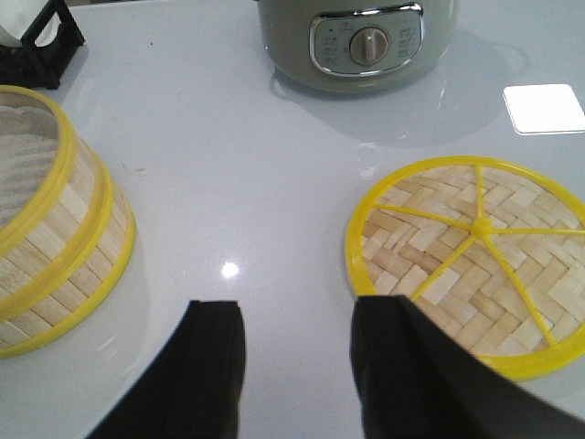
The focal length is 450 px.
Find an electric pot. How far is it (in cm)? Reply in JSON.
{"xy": [361, 41], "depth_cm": 47.1}
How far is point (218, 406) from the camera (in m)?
0.07
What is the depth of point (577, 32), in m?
0.59
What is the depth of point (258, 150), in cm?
52.2
